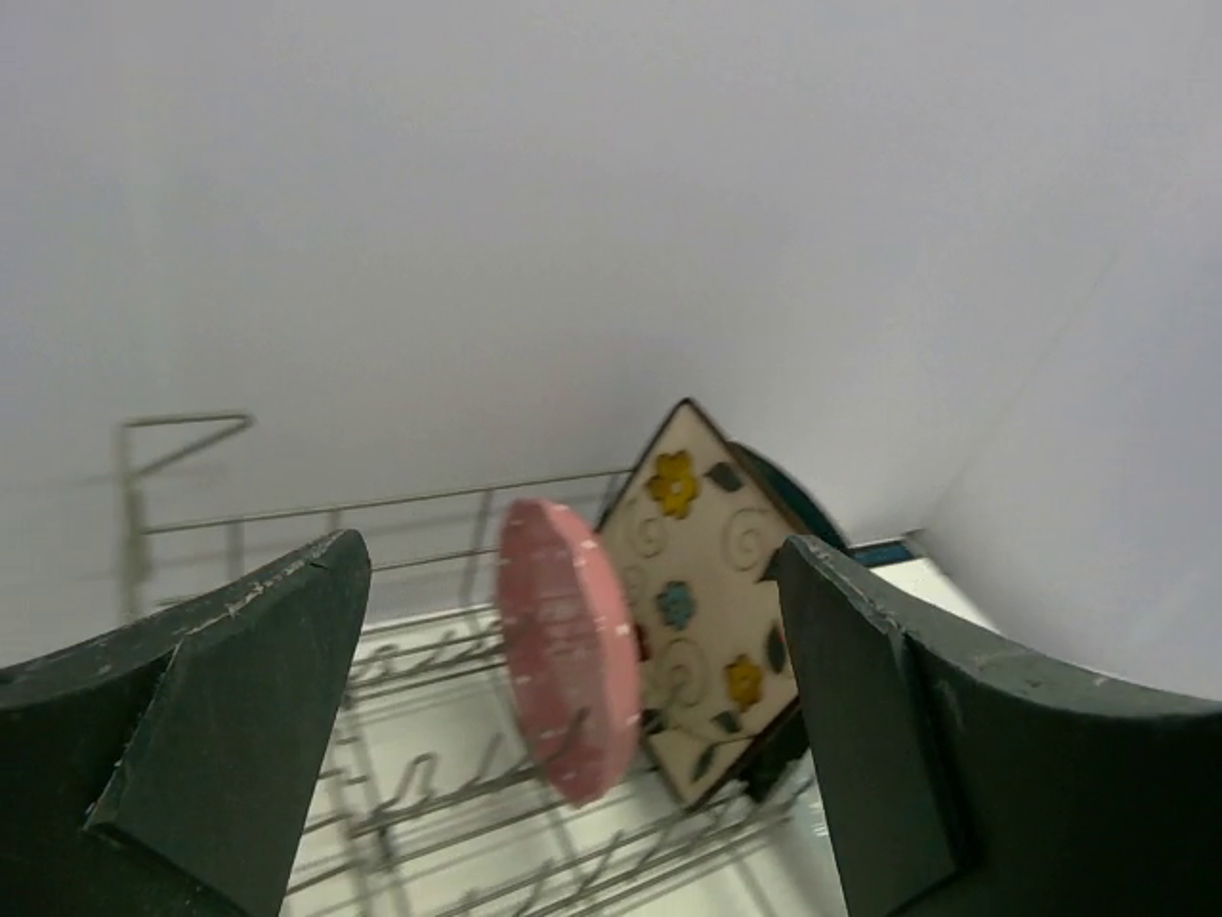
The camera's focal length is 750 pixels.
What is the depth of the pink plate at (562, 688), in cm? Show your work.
Actual size ~ 17.6 cm
Edges: (546, 501), (595, 797)
Size in the image = sqrt((595 - 546)**2 + (797 - 501)**2) = 300 px
Distance = focal length * actual size / size in the image = 750 * 17.6 / 300 = 44.0 cm
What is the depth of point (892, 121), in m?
0.518
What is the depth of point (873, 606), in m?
0.101
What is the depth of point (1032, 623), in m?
0.832
